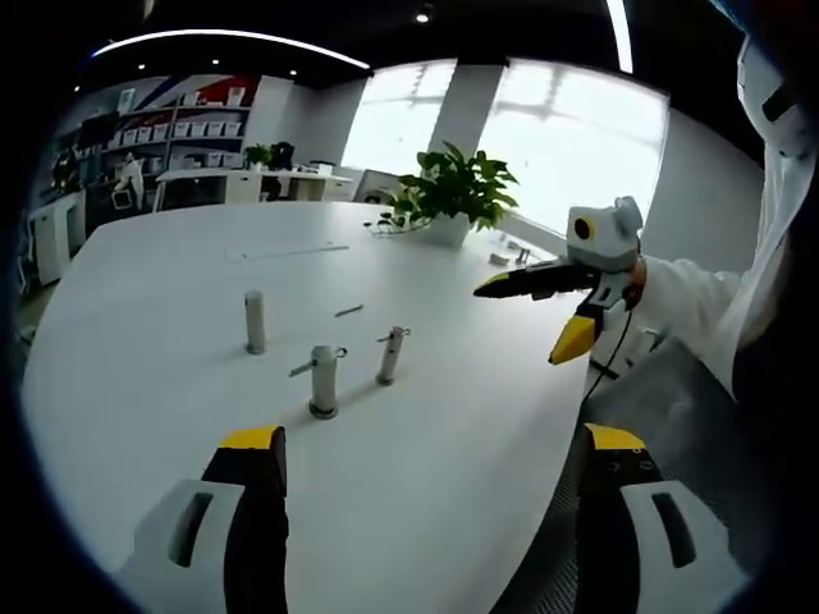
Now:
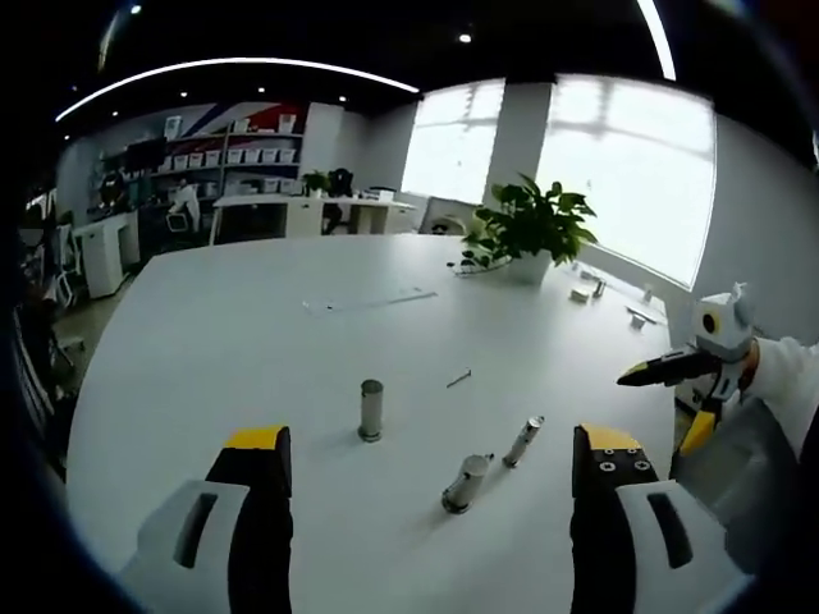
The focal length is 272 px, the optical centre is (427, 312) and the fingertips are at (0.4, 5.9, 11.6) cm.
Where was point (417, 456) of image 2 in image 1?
[295, 367]
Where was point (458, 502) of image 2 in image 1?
[321, 405]
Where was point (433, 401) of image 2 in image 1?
[320, 326]
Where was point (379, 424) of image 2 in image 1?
[262, 336]
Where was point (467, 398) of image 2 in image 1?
[356, 326]
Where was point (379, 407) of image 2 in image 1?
[260, 318]
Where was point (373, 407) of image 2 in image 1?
[254, 318]
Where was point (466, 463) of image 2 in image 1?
[314, 351]
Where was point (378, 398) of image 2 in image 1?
[257, 308]
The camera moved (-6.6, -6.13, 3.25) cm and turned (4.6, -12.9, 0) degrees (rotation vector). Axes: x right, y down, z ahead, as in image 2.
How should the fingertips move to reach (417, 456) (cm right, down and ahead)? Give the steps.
In image 1: (295, 367)
Lens distortion: too large to triangulate
Depth ≈ 23.7 cm
Right of the camera ≈ -1.0 cm
Down from the camera ≈ 13.9 cm
From the fingertips = (right, down, depth) − fingertips = (-1.0, 13.9, 23.7) − (0.4, 5.9, 11.6) = (-1.4, 8.0, 12.1) cm
Between the fingers? no
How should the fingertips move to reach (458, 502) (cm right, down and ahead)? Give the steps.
In image 1: (321, 405)
Lens distortion: too large to triangulate
Depth ≈ 18.1 cm
Right of the camera ≈ 2.5 cm
Down from the camera ≈ 15.4 cm
From the fingertips = (right, down, depth) − fingertips = (2.5, 15.4, 18.1) − (0.4, 5.9, 11.6) = (2.1, 9.5, 6.5) cm
Between the fingers? no
